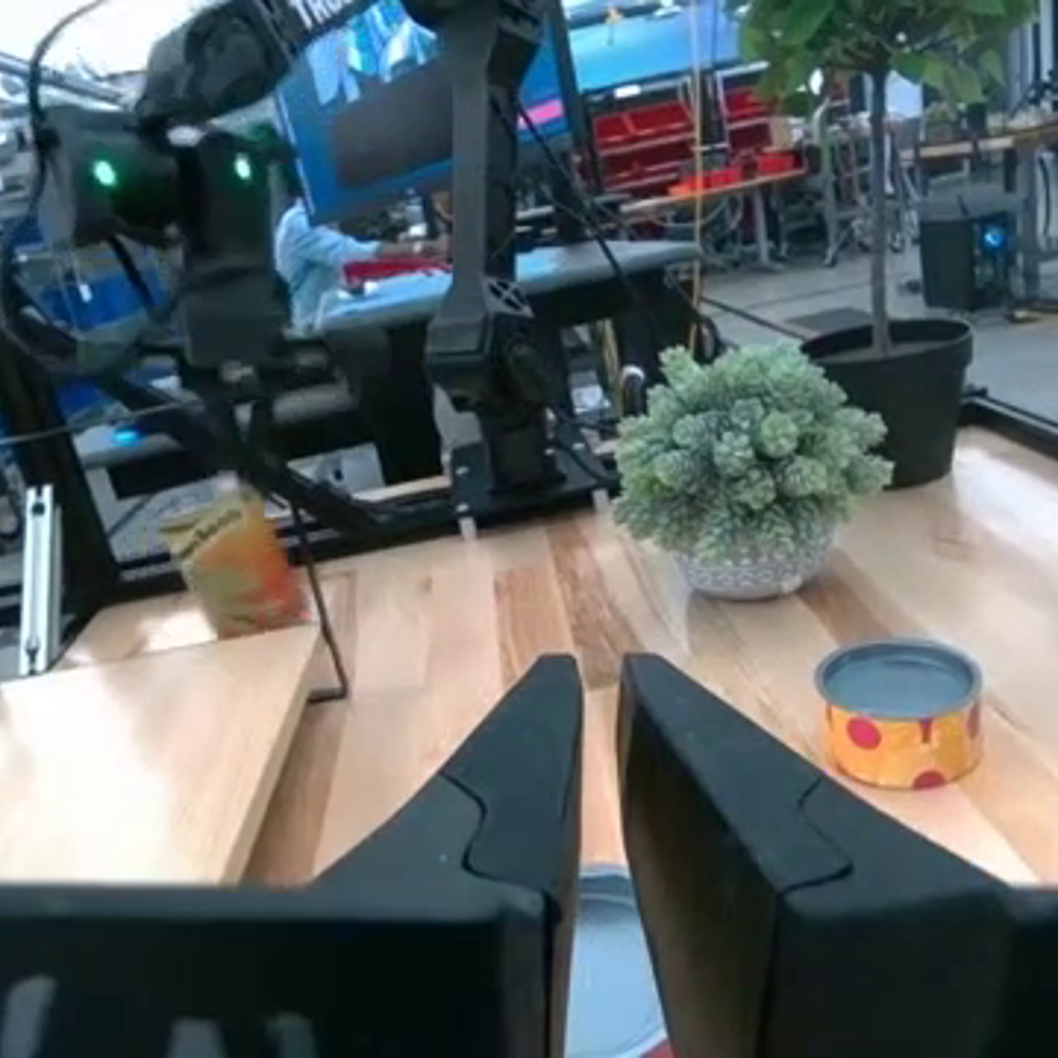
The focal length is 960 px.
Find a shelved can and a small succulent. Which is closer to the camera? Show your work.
Shelved can: at (221, 533), depth: about 57.9 cm
Small succulent: at (750, 468), depth: about 48.6 cm
Comparison: 48.6 < 57.9
Closer to the camera: small succulent
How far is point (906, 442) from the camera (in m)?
0.66
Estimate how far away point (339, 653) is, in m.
0.55
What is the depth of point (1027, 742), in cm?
38.5
